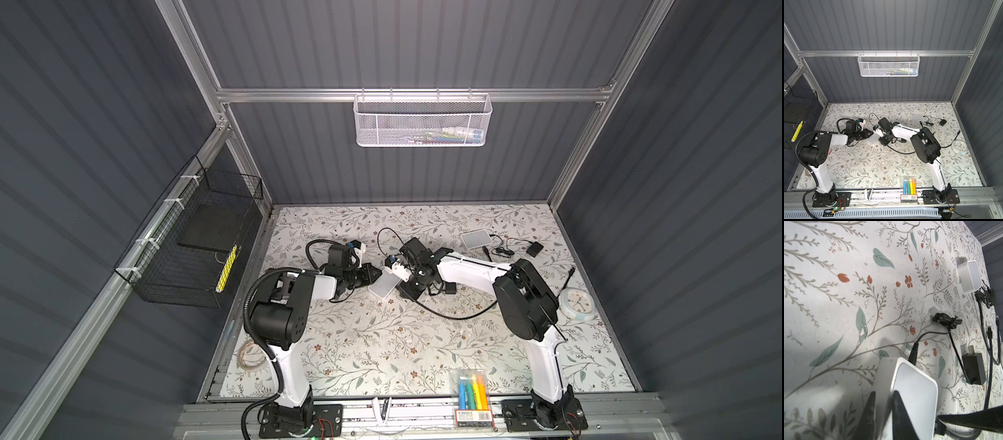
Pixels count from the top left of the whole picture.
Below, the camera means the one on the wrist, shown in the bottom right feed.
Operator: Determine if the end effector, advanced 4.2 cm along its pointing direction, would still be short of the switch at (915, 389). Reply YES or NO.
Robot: NO
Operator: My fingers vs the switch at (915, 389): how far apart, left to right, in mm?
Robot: Roughly 29 mm right.
